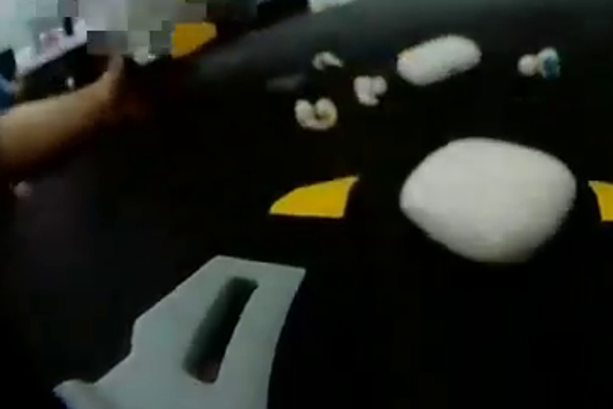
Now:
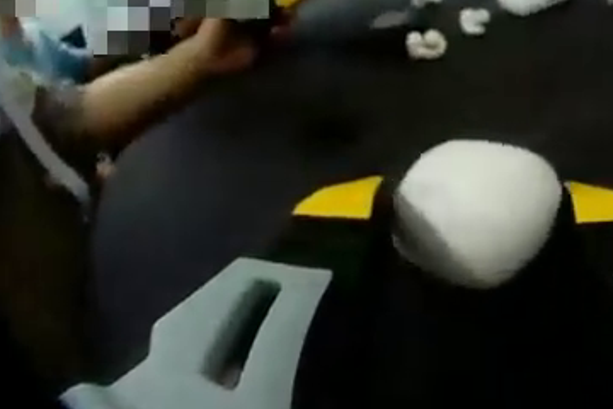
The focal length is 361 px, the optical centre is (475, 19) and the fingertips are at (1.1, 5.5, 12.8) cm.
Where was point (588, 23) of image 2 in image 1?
[494, 93]
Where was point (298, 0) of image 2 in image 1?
[192, 54]
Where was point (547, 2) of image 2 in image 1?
[448, 72]
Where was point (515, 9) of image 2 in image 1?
[413, 78]
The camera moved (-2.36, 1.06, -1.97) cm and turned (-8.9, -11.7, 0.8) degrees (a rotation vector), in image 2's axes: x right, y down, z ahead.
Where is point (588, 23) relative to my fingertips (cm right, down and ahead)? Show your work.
Same point in image 1: (494, 93)
Lens distortion: too large to triangulate
Depth by eye: about 24.5 cm
Right of the camera: about 8.0 cm
Down from the camera: about 0.3 cm
From the fingertips = (right, down, depth) - fingertips = (8.0, 0.3, 24.5) - (1.1, 5.5, 12.8) = (6.9, -5.2, 11.7) cm
Between the fingers? no
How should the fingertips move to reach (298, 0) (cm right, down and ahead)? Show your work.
Same point in image 1: (192, 54)
Lens distortion: too large to triangulate
Depth by eye: about 27.8 cm
Right of the camera: about -14.8 cm
Down from the camera: about -1.5 cm
From the fingertips = (right, down, depth) - fingertips = (-14.8, -1.5, 27.8) - (1.1, 5.5, 12.8) = (-15.9, -7.0, 15.0) cm
Between the fingers? no
